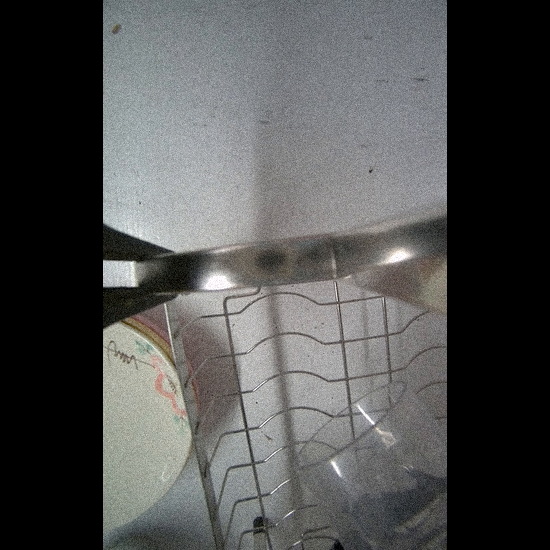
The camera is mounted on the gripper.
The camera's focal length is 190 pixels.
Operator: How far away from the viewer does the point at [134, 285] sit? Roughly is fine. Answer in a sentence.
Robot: The image puts the point at [134, 285] at a depth of 7 centimeters.
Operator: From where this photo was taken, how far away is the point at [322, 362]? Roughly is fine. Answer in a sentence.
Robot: Measured from the camera, the point at [322, 362] is 20 centimeters away.
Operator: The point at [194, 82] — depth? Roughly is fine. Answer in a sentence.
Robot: Seen from the camera, the point at [194, 82] lies at a depth of 18 centimeters.
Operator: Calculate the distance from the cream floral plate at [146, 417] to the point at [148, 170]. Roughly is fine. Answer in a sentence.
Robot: distance from the cream floral plate at [146, 417] to the point at [148, 170] is roughly 23 centimeters
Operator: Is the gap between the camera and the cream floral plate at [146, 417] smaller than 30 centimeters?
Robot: Yes.
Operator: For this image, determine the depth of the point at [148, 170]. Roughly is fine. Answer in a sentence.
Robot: In this image, the depth of the point at [148, 170] is roughly 18 centimeters.
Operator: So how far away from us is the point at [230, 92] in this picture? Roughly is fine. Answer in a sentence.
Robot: The z-distance from the camera to the point at [230, 92] is 18 centimeters.
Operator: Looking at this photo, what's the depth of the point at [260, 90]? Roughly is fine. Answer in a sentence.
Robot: The range from the camera to the point at [260, 90] is 18 centimeters.
